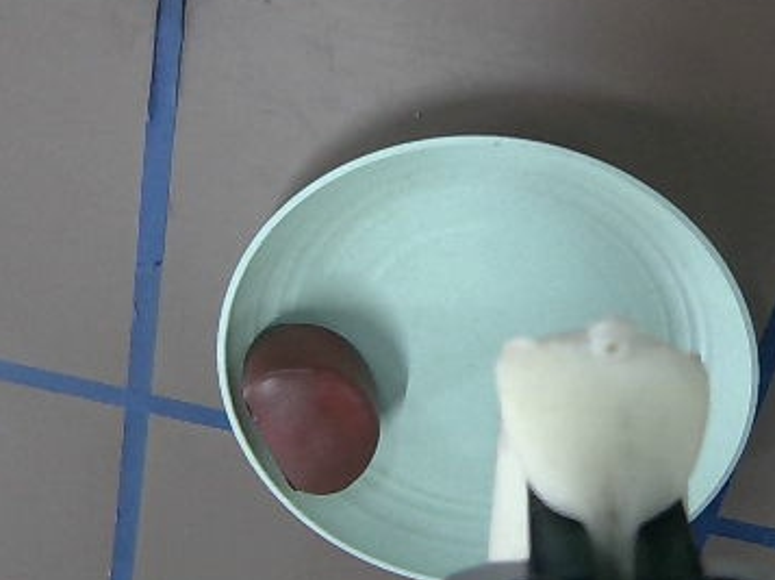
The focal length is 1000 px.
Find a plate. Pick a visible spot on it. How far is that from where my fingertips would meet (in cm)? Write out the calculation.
Where the fingertips would meet: at (597, 523), depth ≈ 16.0 cm
Plate: at (435, 250), depth ≈ 37.4 cm
Forward = object depth − fingertip depth = 37.4 − 16.0 = 21.4 cm
Right of the fingertips ≈ -4.5 cm
Down from the fingertips ≈ -2.3 cm
Distance = √(forward² + right² + down²) = √(21.4² + (-4.5)² + (-2.3)²) = 22.0 cm
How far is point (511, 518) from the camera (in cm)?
15.9
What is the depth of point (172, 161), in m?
0.368
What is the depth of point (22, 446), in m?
0.425
